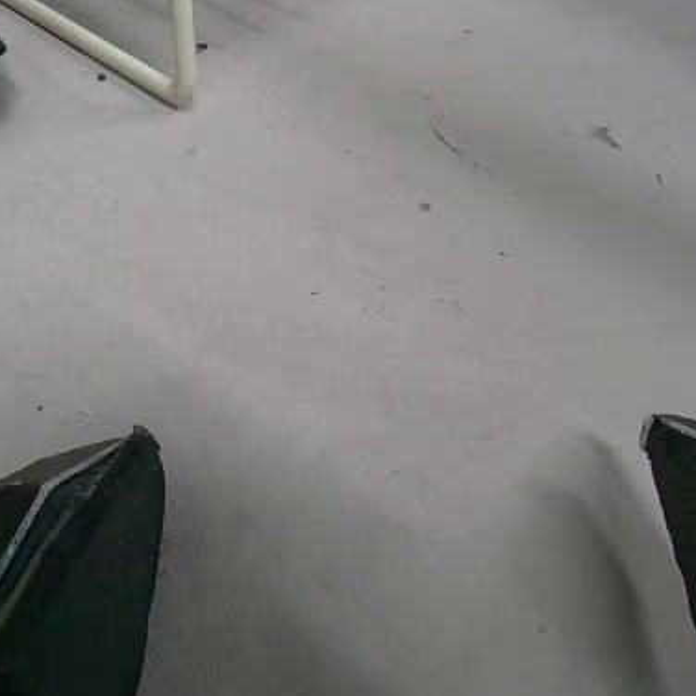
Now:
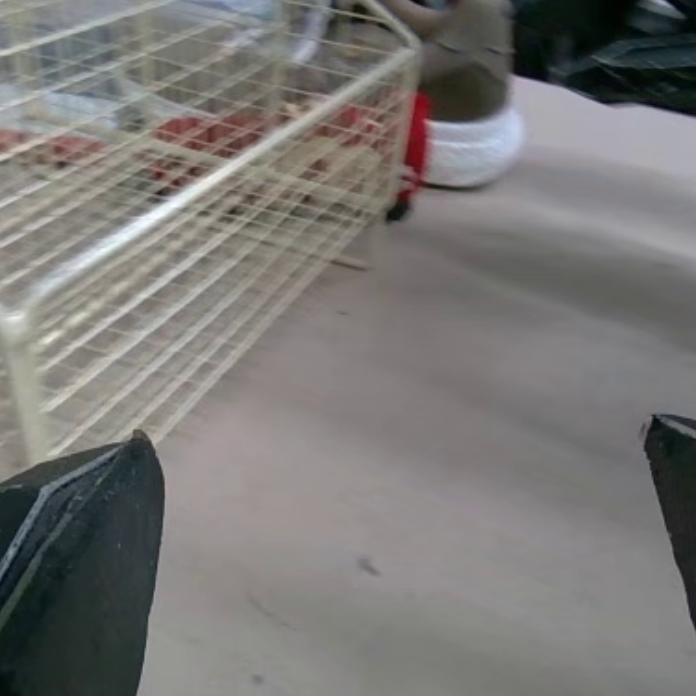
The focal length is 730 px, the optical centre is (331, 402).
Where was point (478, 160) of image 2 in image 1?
out of view
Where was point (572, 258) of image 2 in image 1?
out of view
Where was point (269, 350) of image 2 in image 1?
out of view
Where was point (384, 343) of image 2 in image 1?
out of view
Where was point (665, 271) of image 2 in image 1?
out of view
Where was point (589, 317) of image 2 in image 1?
out of view
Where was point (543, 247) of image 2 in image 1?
out of view
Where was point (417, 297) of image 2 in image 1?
out of view
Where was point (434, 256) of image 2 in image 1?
out of view
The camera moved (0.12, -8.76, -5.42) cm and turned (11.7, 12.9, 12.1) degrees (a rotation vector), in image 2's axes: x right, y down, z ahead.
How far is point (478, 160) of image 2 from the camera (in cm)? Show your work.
Same point in image 1: out of view, so can't triangulate
Estimated depth ≈ 46.9 cm
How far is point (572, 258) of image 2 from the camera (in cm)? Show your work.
Same point in image 1: out of view, so can't triangulate
Estimated depth ≈ 41.3 cm
